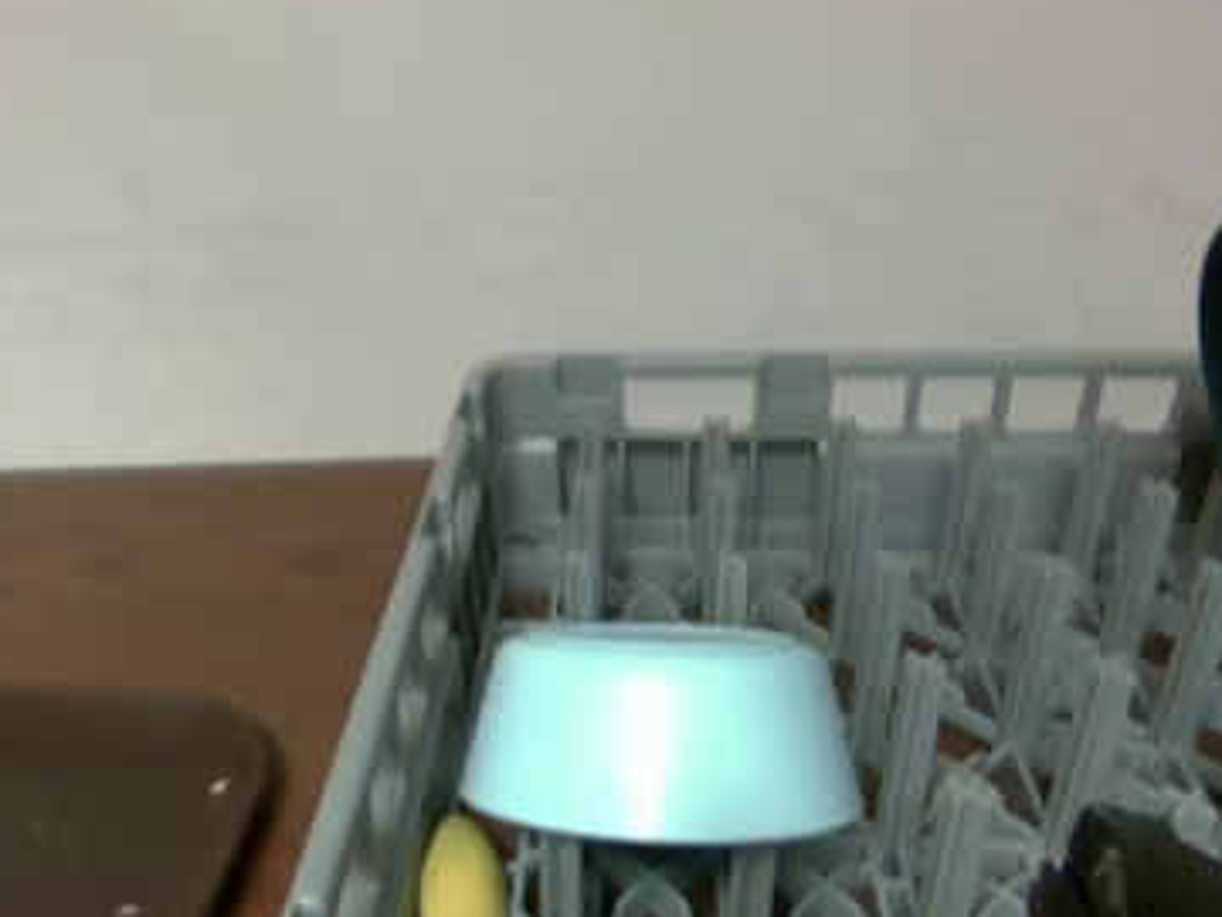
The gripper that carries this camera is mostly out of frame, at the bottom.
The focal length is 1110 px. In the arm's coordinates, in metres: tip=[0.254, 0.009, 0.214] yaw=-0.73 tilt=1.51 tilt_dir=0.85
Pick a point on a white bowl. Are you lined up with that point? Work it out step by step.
White bowl: pixel (656, 731)
Where the gripper would land if lowered vertically: below the image
Error right in the image ≈ 0.031 m
Error up in the image ≈ 0.155 m
Image right, in the arm's axes = (cos(yaw), sin(yaw)) = (cos(-0.73), sin(-0.73)) = (0.745, -0.667)
Image up, in the arm's axes = (-sin(yaw), cos(yaw)) = (0.667, 0.745)
Move = error right × image right + error up × image up = 0.031 × (0.745, -0.667) + 0.155 × (0.667, 0.745) = (0.126, 0.095) m
New position = tip + move = (0.254, 0.009) + (0.126, 0.095) = (0.380, 0.104) m
Length of the move = √(0.126² + 0.095²) = 0.158 m
Lined up (within 0.02 m)? 0.158 ≥ 0.02, so no
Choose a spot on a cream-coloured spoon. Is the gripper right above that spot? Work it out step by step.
Cream-coloured spoon: pixel (459, 871)
Where the gripper would land if lowered vertically: below the image
Error right in the image ≈ -0.027 m
Error up in the image ≈ 0.176 m
Image right, in the arm's axes = (cos(yaw), sin(yaw)) = (cos(-0.73), sin(-0.73)) = (0.745, -0.667)
Image up, in the arm's axes = (-sin(yaw), cos(yaw)) = (0.667, 0.745)
Move = error right × image right + error up × image up = -0.027 × (0.745, -0.667) + 0.176 × (0.667, 0.745) = (0.097, 0.149) m
New position = tip + move = (0.254, 0.009) + (0.097, 0.149) = (0.351, 0.158) m
Length of the move = √(0.097² + 0.149²) = 0.178 m
Lined up (within 0.02 m)? 0.178 ≥ 0.02, so no
